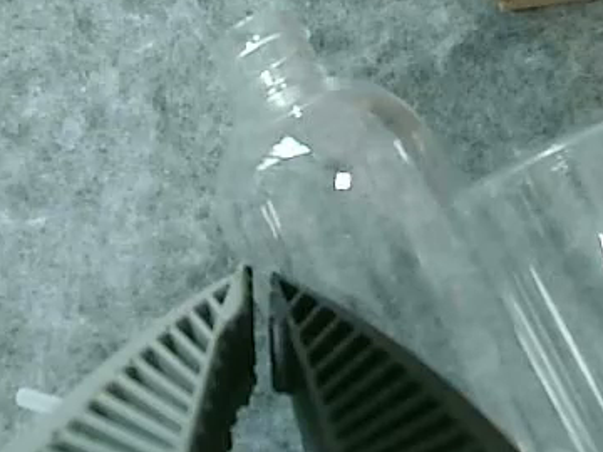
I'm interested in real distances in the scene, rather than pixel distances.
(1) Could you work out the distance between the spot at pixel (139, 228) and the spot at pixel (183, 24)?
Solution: I'd say 4.8 cm.
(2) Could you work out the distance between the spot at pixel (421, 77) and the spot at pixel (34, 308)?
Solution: I'd say 9.8 cm.
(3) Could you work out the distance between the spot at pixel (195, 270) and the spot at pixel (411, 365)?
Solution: I'd say 6.6 cm.
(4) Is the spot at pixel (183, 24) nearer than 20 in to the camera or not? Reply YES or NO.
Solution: YES
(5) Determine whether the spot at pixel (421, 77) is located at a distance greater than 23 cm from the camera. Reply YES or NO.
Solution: NO
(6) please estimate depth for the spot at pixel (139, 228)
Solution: I'd estimate 16.3 cm.
